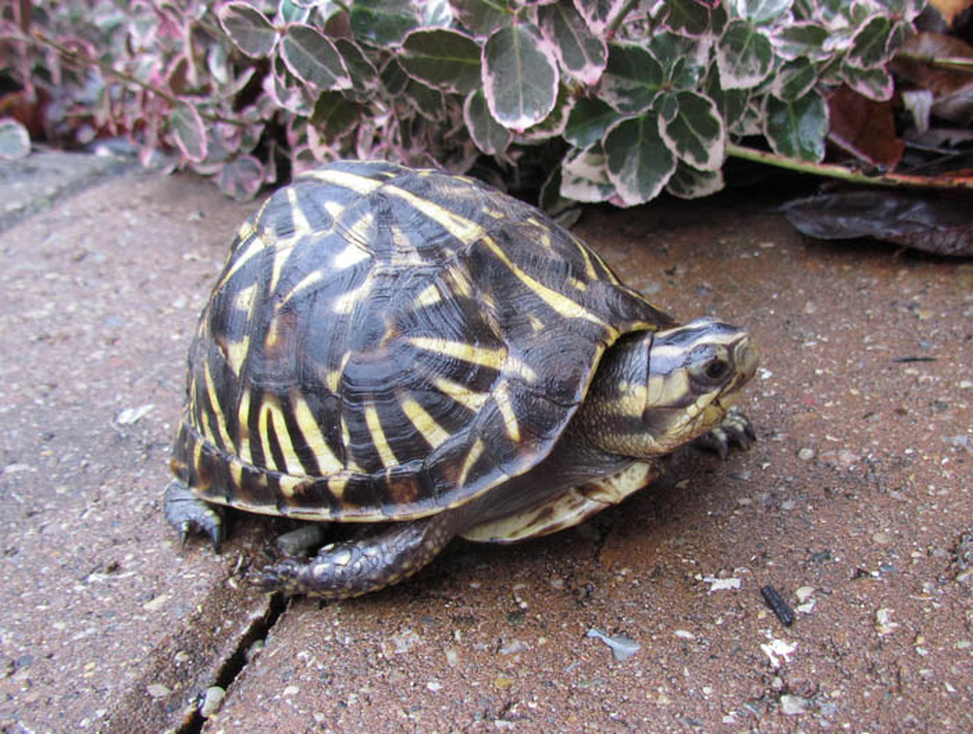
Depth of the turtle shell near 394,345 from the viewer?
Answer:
306 millimeters
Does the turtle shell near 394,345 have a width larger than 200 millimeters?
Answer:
No
